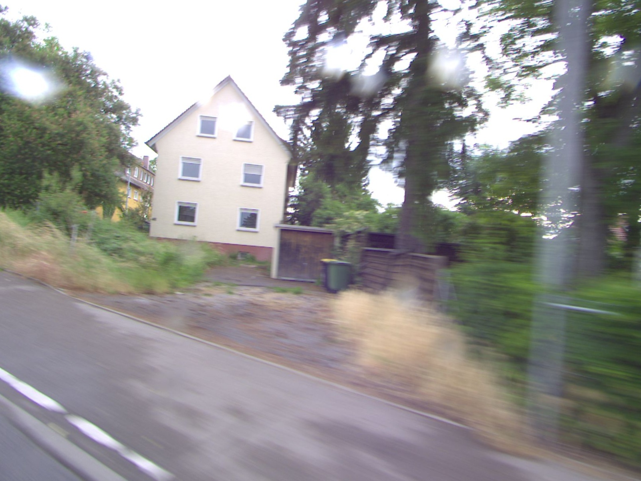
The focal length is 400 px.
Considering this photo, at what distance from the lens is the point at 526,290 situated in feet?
12.7

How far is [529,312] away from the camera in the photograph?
12.3 ft

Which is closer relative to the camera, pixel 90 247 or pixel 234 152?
pixel 90 247

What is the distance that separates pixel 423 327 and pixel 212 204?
21.2 meters

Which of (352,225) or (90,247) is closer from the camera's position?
(90,247)

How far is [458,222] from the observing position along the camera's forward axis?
53.1 feet

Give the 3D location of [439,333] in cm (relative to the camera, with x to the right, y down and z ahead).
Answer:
(148, 112, 492)

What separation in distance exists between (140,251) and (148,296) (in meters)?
2.55

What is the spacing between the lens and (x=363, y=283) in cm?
1233

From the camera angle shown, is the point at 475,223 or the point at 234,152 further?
the point at 234,152

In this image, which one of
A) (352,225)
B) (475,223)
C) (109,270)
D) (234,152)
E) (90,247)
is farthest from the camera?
(234,152)

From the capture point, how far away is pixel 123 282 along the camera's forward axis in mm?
8963

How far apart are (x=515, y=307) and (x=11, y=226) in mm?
11347

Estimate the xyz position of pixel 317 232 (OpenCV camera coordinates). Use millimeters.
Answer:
(-150, -321, 17429)

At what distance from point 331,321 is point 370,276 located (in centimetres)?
467

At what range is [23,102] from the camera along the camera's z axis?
14773mm

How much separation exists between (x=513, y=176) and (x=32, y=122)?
1651 cm

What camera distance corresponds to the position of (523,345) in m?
3.68

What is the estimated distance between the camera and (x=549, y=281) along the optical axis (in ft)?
12.3

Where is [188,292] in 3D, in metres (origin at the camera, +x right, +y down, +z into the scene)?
(-3.59, 1.35, 10.66)

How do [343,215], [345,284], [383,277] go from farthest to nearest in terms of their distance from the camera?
1. [343,215]
2. [345,284]
3. [383,277]

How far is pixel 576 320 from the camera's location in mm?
6249

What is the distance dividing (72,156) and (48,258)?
13310mm
